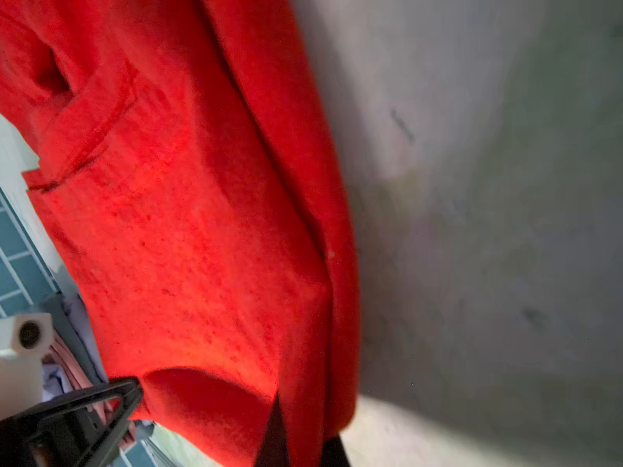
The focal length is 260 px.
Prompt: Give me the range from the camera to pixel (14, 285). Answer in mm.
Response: 472 millimetres

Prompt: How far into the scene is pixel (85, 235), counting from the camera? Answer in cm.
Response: 15.4 centimetres

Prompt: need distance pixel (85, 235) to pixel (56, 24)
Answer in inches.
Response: 4.1 inches

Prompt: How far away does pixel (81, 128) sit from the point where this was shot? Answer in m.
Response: 0.116 metres

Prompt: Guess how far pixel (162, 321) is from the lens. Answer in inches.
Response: 5.6 inches

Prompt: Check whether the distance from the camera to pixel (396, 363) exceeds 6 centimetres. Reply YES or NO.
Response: YES

